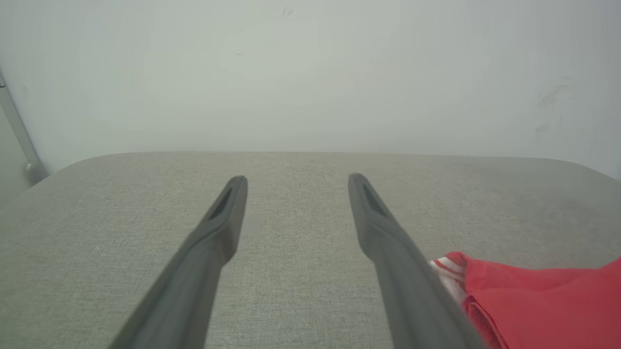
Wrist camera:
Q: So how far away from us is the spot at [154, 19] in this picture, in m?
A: Approximately 0.524 meters.
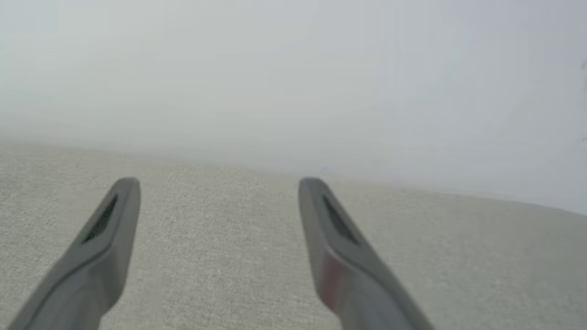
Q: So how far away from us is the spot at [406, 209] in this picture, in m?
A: Approximately 0.456 meters.
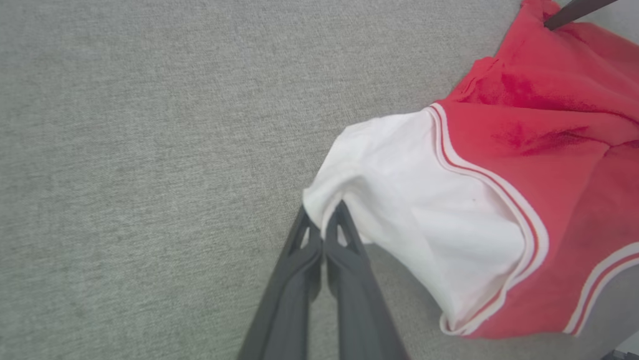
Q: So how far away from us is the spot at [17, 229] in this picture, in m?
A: Approximately 0.144 meters.
